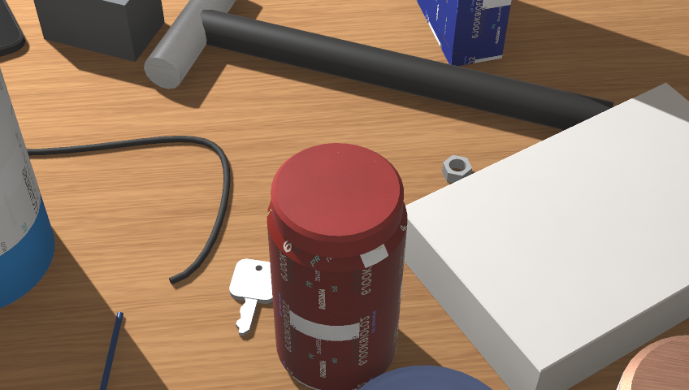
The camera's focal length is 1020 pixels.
[INFO] less depth (the jar at [336, 264] vs the hammer at [359, 66]): The jar.
[INFO] less depth (point [326, 222] vs the nut at [456, 164]): Point [326, 222].
[INFO] less depth (point [388, 203] vs point [313, 136]): Point [388, 203].
[INFO] less depth (point [683, 317] vs point [469, 158]): Point [683, 317].
[INFO] straight-line distance the hammer at [359, 66] to the jar at [336, 264]: 26 cm.
